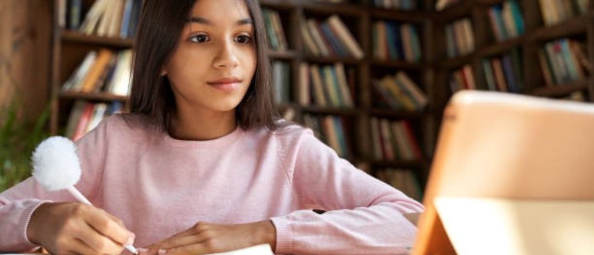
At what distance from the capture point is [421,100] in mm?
4340

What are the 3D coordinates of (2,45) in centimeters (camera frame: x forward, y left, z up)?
(351, 148, 41)

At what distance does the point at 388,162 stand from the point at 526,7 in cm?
122

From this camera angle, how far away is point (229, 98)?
114 cm

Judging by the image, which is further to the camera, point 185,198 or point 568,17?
point 568,17

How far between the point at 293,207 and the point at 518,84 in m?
2.69

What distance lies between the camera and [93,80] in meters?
3.57

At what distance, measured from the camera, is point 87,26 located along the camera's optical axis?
3604 millimetres

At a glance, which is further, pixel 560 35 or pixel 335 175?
pixel 560 35

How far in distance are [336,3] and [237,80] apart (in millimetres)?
3137

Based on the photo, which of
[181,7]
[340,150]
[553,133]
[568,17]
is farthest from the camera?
[340,150]

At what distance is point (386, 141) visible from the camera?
427cm

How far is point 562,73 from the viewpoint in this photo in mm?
3377

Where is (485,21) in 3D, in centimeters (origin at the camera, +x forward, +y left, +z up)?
(403, -109, 61)

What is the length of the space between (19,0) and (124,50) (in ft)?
1.92

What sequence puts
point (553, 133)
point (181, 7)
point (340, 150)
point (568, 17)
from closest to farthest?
1. point (553, 133)
2. point (181, 7)
3. point (568, 17)
4. point (340, 150)

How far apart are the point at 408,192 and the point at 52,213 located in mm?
3610

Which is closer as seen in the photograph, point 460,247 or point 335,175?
point 460,247

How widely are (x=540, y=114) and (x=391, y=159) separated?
12.4ft

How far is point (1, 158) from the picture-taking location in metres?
3.01

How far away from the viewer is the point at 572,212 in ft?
1.96

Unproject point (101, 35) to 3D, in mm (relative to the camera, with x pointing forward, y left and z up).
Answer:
(3611, 1010, 477)

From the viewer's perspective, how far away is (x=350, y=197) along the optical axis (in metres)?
1.10
